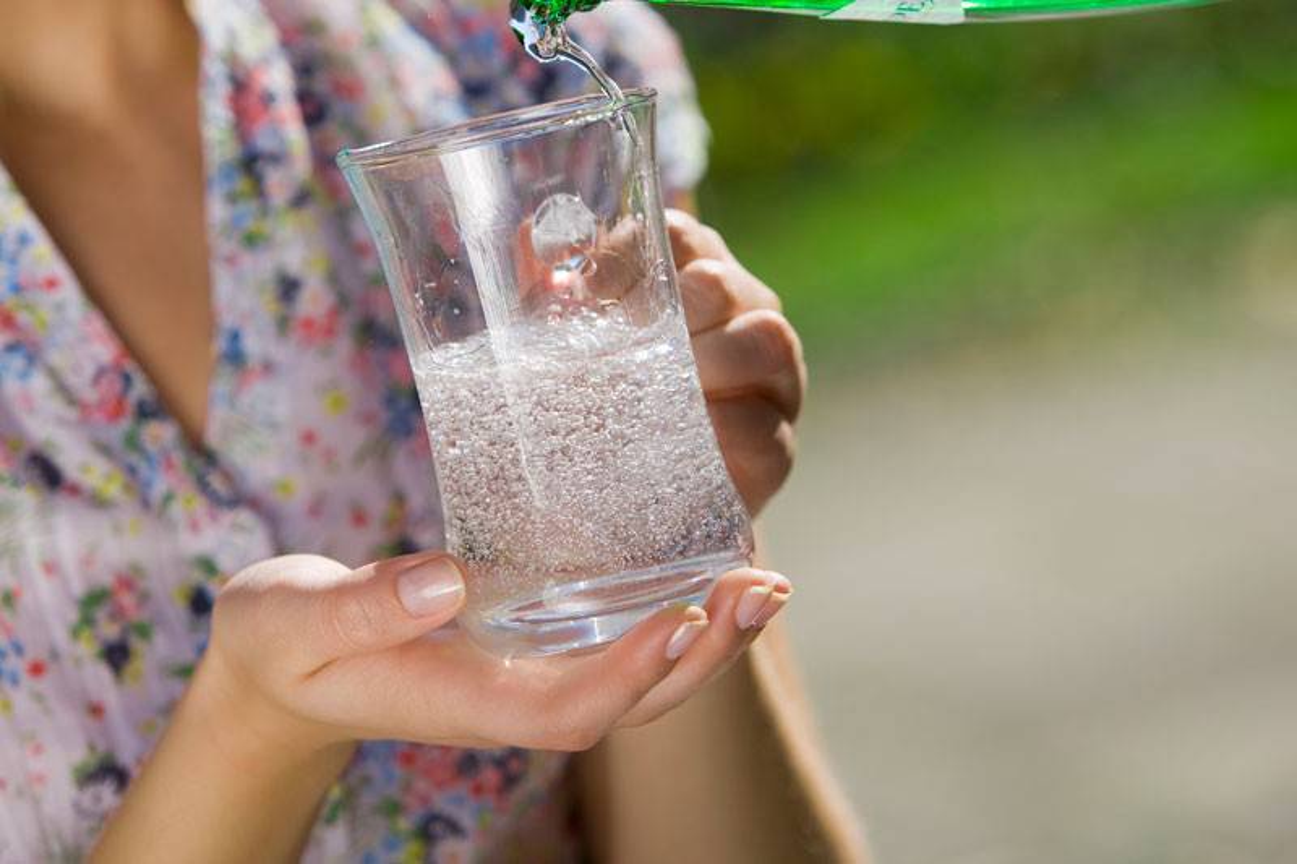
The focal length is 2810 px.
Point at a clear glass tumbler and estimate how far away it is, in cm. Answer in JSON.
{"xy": [553, 368], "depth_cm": 61.3}
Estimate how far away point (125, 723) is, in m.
0.817
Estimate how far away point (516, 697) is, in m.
0.613
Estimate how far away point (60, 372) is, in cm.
82.4
